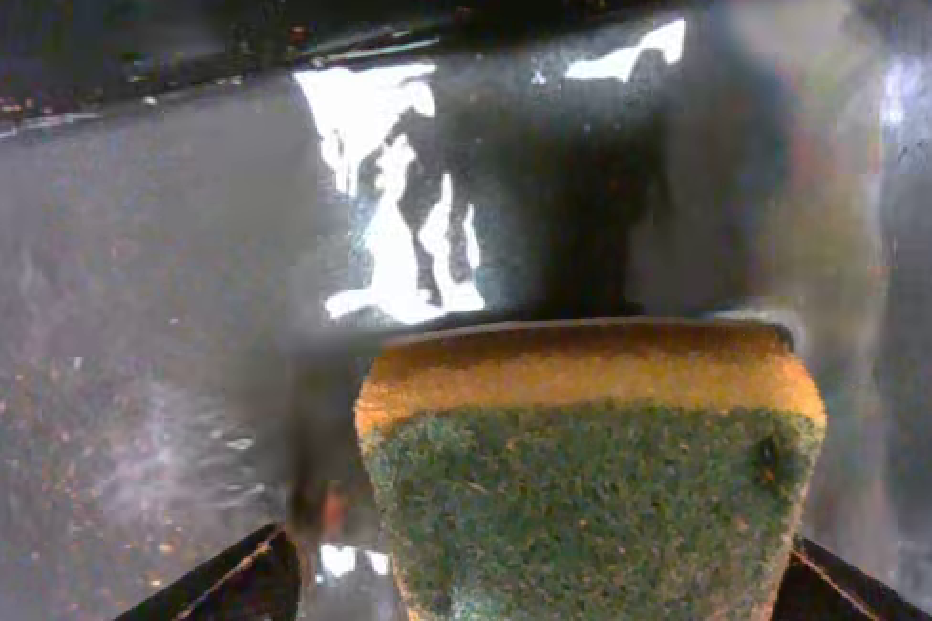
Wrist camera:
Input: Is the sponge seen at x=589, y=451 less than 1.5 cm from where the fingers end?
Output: nope
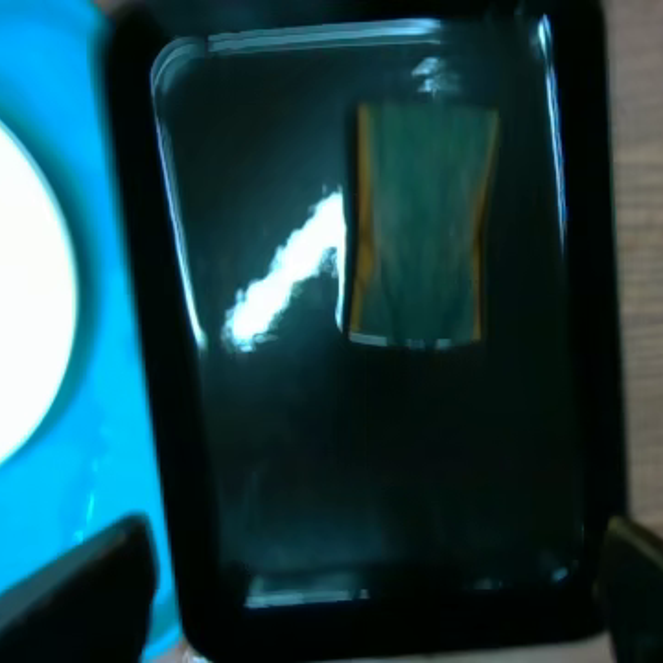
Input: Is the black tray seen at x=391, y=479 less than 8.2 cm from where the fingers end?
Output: nope
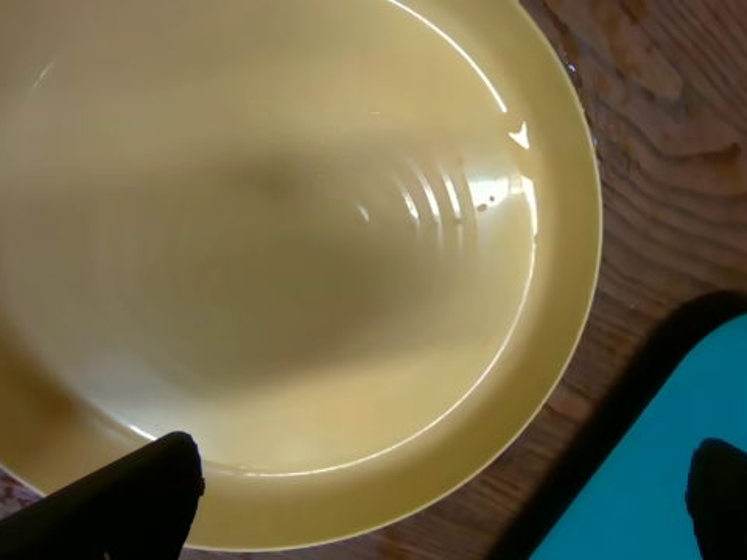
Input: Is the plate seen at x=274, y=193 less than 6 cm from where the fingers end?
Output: nope
